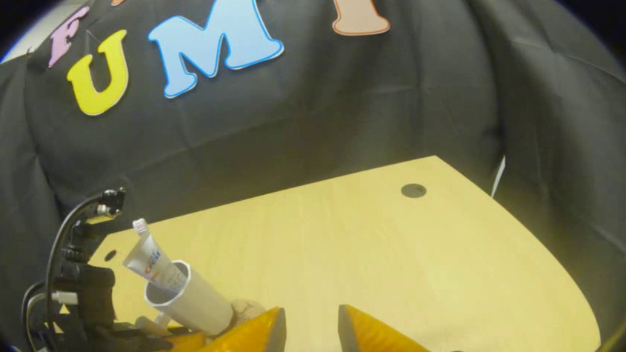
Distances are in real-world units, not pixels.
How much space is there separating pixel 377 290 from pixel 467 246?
173 millimetres

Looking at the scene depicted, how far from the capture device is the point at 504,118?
1.645 ft

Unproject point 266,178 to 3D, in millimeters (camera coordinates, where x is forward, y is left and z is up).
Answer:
(647, 128, -5)

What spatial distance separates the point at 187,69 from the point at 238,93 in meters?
0.181

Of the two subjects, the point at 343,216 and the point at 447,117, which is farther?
the point at 447,117

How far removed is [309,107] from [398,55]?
0.908 feet

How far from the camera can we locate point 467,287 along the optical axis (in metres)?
0.247

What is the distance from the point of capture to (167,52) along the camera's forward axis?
494 mm

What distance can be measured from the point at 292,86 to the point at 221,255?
463 mm

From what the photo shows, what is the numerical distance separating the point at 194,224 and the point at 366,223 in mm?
439

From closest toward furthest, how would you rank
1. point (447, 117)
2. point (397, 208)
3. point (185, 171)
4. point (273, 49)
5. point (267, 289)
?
1. point (267, 289)
2. point (397, 208)
3. point (273, 49)
4. point (447, 117)
5. point (185, 171)

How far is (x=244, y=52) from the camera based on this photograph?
0.503 meters

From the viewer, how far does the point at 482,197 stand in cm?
40.6

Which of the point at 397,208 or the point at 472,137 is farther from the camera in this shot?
the point at 472,137

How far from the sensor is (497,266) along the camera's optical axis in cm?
25.8

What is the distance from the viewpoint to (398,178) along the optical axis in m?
0.546

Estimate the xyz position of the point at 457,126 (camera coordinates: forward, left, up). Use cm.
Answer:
(56.6, -39.9, 17.1)

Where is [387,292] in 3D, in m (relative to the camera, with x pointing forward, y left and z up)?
(0.283, -0.105, -0.180)

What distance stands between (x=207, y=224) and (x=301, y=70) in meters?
0.487

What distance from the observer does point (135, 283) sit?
0.373 meters

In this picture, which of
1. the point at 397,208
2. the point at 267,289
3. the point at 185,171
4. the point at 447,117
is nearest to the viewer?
the point at 267,289

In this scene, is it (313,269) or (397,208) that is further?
(397,208)

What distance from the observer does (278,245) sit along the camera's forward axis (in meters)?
0.426
